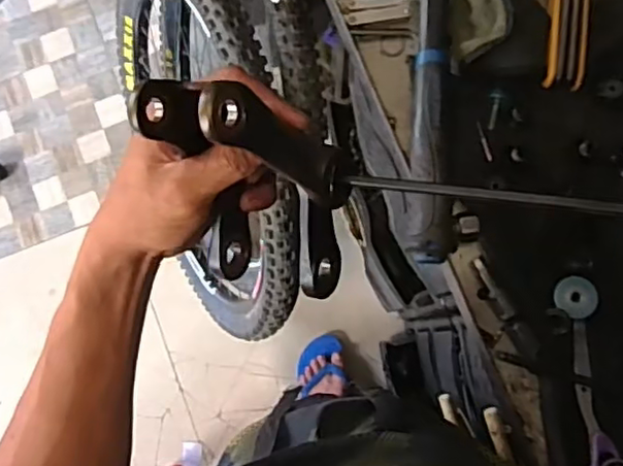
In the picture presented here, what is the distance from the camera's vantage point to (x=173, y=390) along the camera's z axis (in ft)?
4.703

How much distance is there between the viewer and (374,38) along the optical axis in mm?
646

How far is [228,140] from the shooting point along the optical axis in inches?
12.48

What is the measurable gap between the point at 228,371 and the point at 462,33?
1.012 metres

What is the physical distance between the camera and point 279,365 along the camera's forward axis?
143.1 centimetres

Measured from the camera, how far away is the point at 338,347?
1429 millimetres

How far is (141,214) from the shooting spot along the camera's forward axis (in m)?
0.377

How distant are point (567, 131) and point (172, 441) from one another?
1.109 m

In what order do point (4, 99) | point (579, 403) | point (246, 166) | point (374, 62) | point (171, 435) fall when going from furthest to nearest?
point (4, 99), point (171, 435), point (374, 62), point (579, 403), point (246, 166)

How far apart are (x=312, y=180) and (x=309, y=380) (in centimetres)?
109.7

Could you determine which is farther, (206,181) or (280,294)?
(280,294)

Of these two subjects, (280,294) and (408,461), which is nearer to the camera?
(408,461)

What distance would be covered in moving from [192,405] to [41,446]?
1.068 meters

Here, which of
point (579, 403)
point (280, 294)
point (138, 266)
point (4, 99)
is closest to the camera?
point (138, 266)

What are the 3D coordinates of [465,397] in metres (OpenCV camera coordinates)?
(0.190, 0.203, 0.816)

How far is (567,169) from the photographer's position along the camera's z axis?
61.6 cm

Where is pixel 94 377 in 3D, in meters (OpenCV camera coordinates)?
(-0.135, 0.090, 0.411)

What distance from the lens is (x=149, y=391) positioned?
1.422m

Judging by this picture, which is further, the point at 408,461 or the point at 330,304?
the point at 330,304

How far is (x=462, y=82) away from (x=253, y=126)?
13.43 inches

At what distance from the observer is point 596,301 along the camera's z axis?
58.6 centimetres

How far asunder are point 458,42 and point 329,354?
912mm

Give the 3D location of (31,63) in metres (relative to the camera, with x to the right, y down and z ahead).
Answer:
(-0.678, -0.411, 1.600)
